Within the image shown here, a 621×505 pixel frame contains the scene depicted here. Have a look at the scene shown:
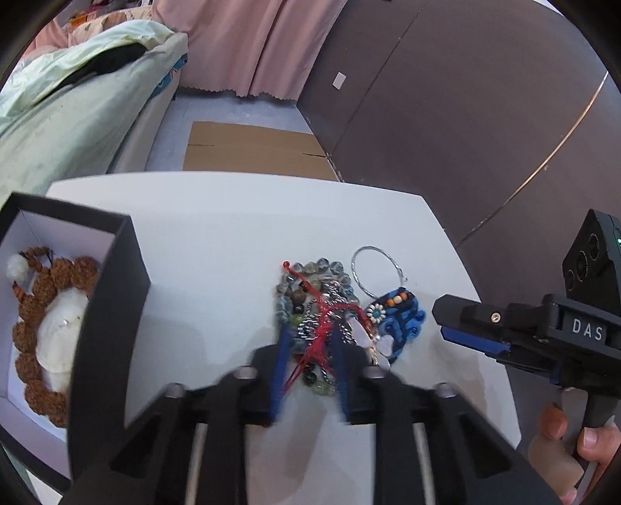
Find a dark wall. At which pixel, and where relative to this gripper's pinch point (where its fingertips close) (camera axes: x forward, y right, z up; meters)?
[466,117], offset (0.356, 0.459, 0.474)

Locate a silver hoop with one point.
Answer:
(379,272)

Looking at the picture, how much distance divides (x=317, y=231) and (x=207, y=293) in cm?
10.3

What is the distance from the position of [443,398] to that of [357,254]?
0.494 ft

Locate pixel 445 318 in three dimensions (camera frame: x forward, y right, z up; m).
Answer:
(0.124, 0.080, -0.031)

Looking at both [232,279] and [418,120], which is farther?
[418,120]

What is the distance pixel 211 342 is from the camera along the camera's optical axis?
122mm

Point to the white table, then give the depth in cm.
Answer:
[217, 233], 16.0 cm

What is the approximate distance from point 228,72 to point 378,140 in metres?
1.045

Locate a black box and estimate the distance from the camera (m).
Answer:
[113,295], 0.071 m

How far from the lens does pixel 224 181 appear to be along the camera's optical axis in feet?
0.616

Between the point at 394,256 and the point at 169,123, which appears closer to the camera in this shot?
the point at 394,256

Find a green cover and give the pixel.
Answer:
[66,117]

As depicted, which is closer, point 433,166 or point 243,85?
point 433,166

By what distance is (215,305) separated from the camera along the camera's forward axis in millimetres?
134

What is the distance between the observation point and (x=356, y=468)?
10.7 cm

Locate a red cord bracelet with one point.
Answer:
(322, 334)

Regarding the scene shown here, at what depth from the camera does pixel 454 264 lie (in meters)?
0.253

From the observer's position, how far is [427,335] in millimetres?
183

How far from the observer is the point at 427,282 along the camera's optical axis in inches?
8.55

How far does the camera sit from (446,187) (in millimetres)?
605

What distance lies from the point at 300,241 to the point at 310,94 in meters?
1.523

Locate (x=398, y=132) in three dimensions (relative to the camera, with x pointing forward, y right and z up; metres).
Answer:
(0.738, 0.323, 0.494)
